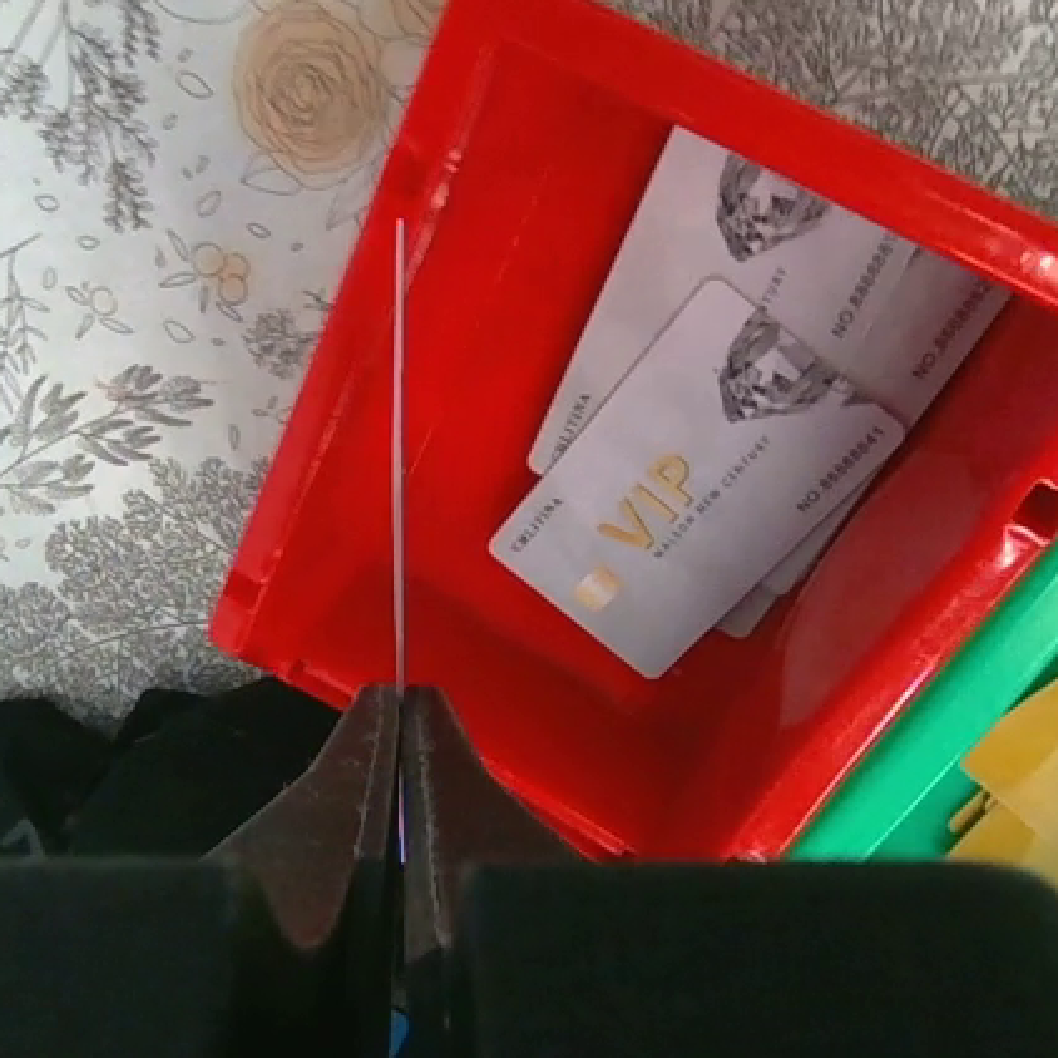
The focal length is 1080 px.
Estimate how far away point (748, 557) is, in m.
0.25
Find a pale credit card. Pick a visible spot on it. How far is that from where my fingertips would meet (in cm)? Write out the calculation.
Where the fingertips would meet: at (408, 694), depth ≈ 14.9 cm
Pale credit card: at (740, 439), depth ≈ 24.2 cm
Forward = object depth − fingertip depth = 24.2 − 14.9 = 9.3 cm
Right of the fingertips ≈ 7.3 cm
Down from the fingertips ≈ -4.5 cm
Straight-line distance = √(forward² + right² + down²) = √(9.3² + 7.3² + (-4.5)²) = 12.7 cm
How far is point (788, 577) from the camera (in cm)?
25.2
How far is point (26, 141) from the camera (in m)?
0.29
